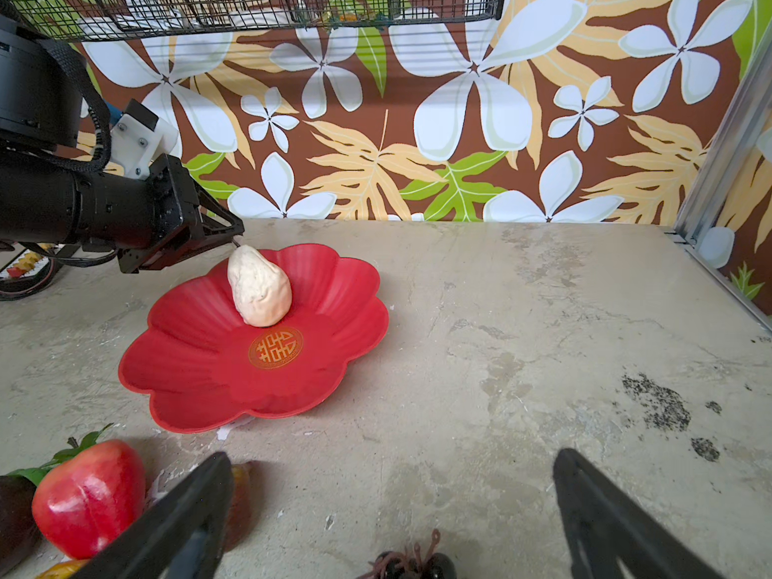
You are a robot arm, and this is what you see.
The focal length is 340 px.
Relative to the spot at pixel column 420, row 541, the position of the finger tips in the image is higher.
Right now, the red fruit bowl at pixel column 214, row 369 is 32.2 cm from the gripper tips.
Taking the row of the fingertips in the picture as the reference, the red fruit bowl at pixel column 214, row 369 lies above it.
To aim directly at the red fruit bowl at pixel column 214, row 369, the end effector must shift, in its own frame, down.
